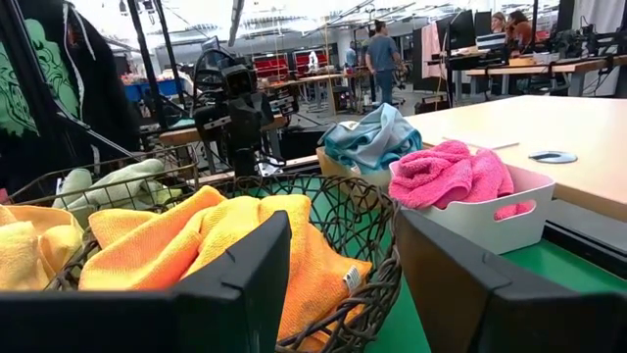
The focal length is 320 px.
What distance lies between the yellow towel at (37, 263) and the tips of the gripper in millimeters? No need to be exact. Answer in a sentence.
The gap is 382 mm.

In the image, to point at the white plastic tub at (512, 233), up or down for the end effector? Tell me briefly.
In the picture, down.

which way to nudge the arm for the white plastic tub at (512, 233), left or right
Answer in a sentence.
Pretty sure it's right.

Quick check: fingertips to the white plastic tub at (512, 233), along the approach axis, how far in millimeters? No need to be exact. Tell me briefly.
243 mm.

